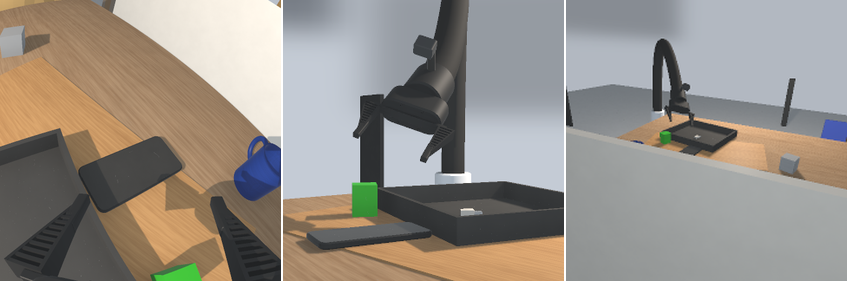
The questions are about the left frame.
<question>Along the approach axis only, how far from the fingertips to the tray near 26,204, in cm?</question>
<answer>3.5</answer>
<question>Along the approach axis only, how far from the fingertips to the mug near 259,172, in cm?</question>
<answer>12.6</answer>
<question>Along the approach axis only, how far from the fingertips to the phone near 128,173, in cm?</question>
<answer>11.4</answer>
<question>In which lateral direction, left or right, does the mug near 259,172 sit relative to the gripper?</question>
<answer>right</answer>
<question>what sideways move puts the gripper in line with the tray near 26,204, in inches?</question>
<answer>6.1 to the left</answer>
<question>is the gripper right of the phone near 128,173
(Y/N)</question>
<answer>Y</answer>
